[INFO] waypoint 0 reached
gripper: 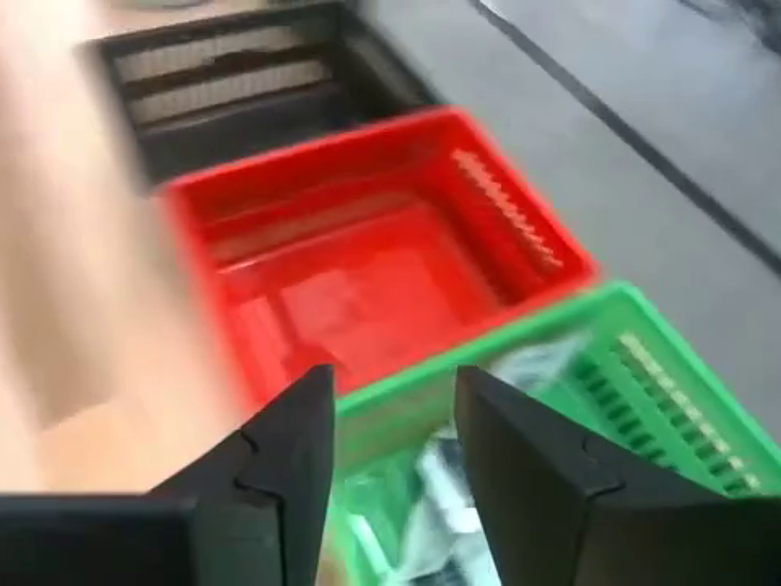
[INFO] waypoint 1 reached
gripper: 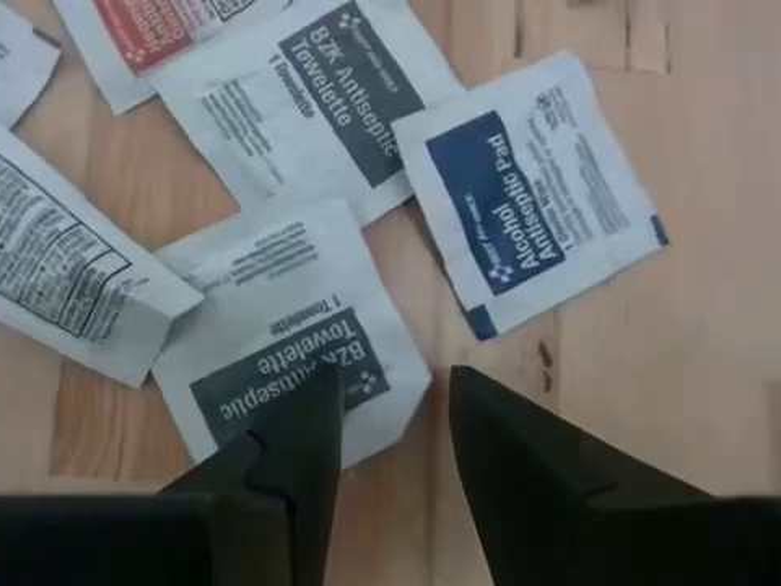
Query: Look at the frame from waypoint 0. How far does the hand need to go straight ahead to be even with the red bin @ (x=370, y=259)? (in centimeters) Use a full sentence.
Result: The fingertips would draw even with the red bin @ (x=370, y=259) after a forward move of 16.9 centimetres.
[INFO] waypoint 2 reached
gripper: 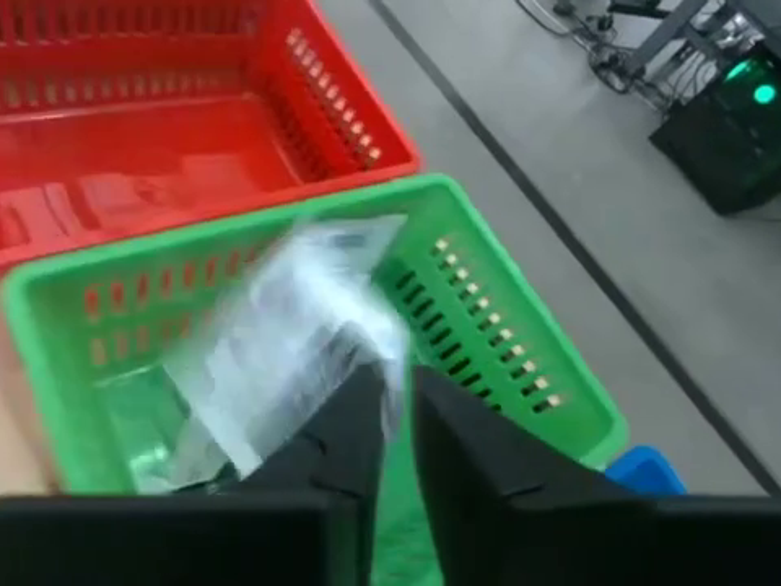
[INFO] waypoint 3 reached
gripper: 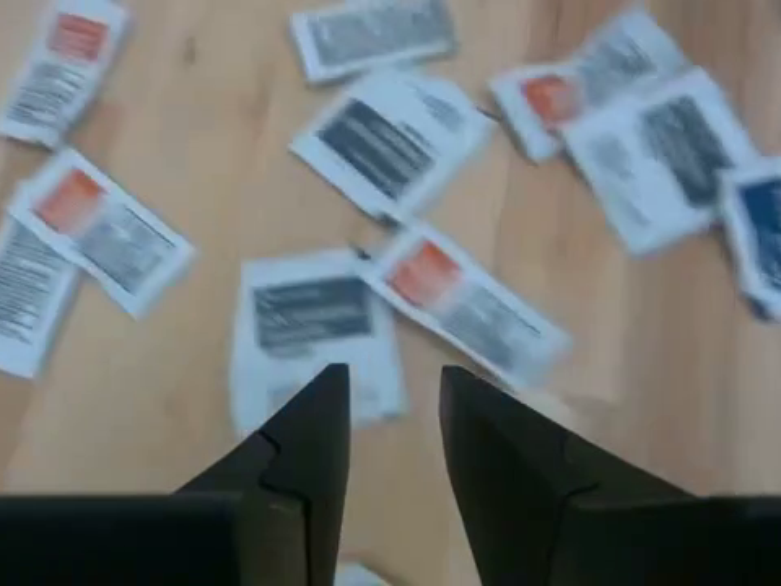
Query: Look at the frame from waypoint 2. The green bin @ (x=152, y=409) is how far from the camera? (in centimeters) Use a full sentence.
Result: In camera coordinates, the green bin @ (x=152, y=409) has a depth of 17.5 centimetres.
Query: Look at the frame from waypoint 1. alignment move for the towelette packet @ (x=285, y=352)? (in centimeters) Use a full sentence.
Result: The alignment correction needed for the towelette packet @ (x=285, y=352) in the gripper's frame is 2.3 centimetres to the left and 0.7 centimetres up.
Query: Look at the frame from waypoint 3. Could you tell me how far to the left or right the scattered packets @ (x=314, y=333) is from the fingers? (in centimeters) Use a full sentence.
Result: To be in line with the scattered packets @ (x=314, y=333), the fingertips should slide 2.1 centimetres to the left.
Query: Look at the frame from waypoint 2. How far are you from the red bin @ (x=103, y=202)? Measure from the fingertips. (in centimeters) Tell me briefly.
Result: The red bin @ (x=103, y=202) sits 15.4 centimetres from the gripper's fingertips.
